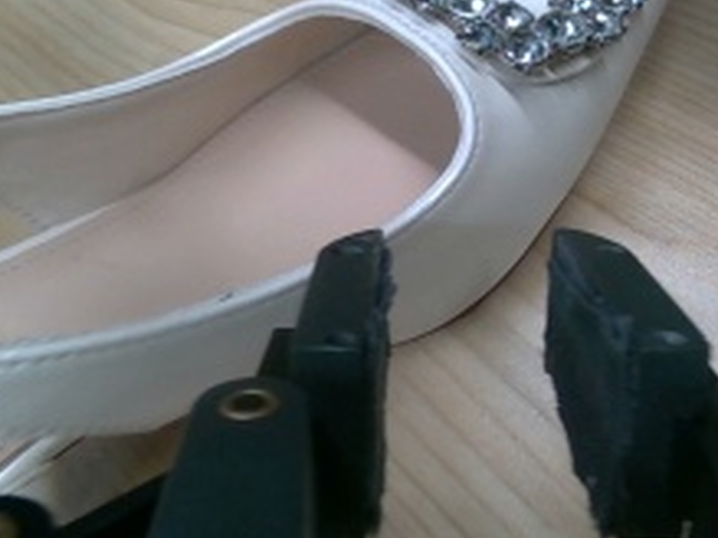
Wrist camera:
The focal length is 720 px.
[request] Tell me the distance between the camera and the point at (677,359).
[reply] The camera is 7 centimeters from the point at (677,359).
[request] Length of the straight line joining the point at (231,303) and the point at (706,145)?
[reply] Straight line: 11 centimeters.
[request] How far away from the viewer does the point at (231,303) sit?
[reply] It's about 9 centimeters away.
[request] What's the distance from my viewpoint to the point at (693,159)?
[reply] Looks like 14 centimeters.
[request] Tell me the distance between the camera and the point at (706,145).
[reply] Its depth is about 14 centimeters.
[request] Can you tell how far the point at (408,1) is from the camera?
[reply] Close to 12 centimeters.
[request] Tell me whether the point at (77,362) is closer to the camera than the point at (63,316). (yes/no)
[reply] yes
